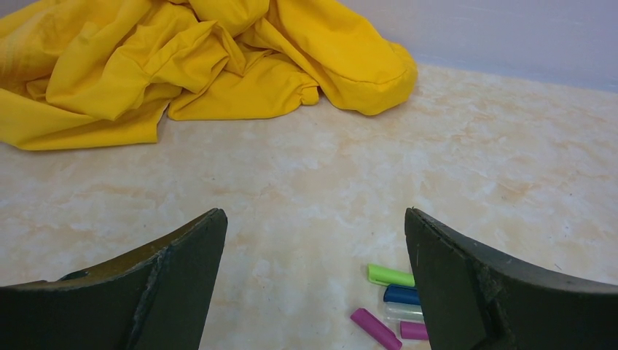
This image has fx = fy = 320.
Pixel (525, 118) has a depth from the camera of 44.5 cm.
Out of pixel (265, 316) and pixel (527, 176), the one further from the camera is pixel (527, 176).
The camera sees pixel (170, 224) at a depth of 28.6 cm.
